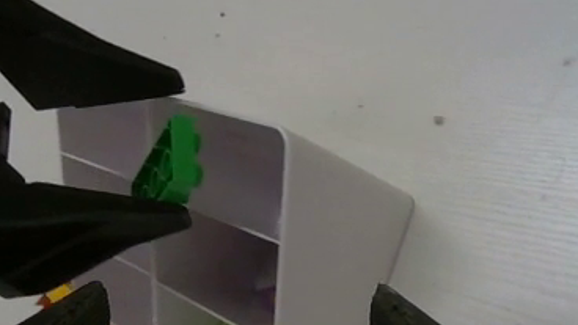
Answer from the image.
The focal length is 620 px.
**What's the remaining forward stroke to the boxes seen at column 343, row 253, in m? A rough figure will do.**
0.11 m.

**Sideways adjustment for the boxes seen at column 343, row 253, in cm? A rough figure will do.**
Right 5 cm.

